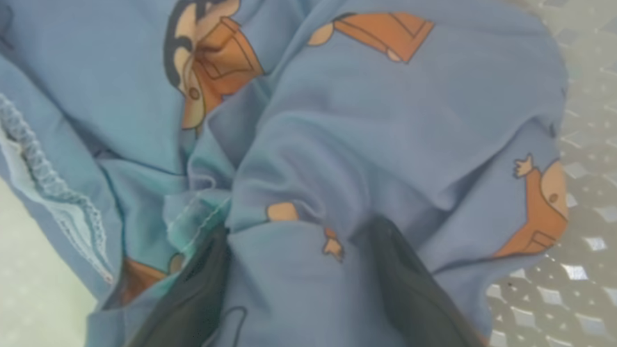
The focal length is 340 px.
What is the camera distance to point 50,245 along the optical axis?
11.7cm

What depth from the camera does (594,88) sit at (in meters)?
0.13

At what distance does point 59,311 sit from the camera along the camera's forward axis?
0.398 feet

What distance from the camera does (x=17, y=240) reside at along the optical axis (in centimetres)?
11.5

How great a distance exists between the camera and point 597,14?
12.1 cm
